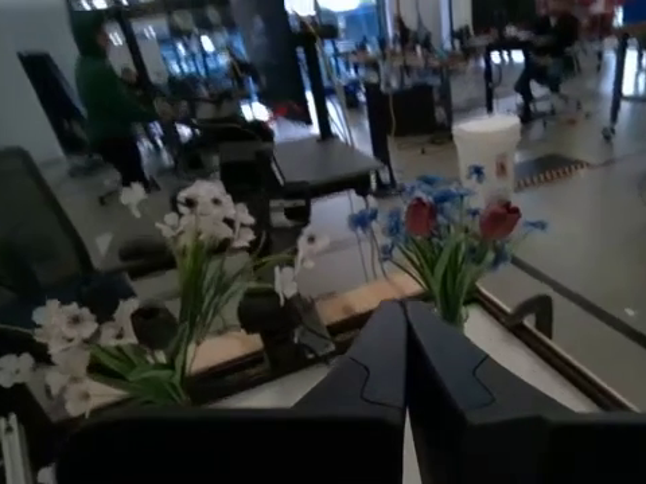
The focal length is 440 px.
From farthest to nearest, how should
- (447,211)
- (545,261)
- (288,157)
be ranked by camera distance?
(545,261) > (288,157) > (447,211)

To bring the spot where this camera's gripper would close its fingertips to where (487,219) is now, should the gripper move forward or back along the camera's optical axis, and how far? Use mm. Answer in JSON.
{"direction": "forward", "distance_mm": 317}

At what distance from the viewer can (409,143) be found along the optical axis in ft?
16.754

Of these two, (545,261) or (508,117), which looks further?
(508,117)

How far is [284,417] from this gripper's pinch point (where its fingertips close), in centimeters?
7.8

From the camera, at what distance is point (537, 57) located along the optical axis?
186.38 inches

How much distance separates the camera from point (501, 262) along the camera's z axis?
51.4 cm

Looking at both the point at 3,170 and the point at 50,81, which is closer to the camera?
the point at 3,170

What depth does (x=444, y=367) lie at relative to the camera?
0.068 metres

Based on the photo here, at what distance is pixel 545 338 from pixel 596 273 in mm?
1933

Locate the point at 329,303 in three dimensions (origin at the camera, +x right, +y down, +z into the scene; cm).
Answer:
(1.5, 12.3, 87.6)

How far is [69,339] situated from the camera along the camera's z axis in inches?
16.23

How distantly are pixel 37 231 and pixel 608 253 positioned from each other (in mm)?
2863

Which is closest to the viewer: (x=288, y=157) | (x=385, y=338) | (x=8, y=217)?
(x=385, y=338)

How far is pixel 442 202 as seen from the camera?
1.612ft

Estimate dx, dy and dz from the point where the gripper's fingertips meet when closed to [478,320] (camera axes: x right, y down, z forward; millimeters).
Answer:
(258, 122, 642)

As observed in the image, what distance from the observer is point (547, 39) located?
462.8cm

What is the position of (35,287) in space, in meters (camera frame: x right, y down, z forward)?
(-1.097, 0.174, 1.755)

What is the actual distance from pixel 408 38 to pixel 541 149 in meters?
2.128

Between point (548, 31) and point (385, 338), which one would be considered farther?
point (548, 31)

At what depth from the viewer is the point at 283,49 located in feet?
3.552

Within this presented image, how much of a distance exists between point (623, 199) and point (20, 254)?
3.533m

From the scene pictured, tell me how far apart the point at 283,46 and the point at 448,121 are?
178.46 inches

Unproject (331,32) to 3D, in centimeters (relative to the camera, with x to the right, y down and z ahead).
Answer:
(3.1, -67.0, 138.3)

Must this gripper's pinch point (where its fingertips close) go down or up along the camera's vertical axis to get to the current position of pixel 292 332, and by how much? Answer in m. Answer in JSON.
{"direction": "down", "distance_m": 0.133}

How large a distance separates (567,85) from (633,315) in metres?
4.106

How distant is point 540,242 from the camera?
8.588 feet
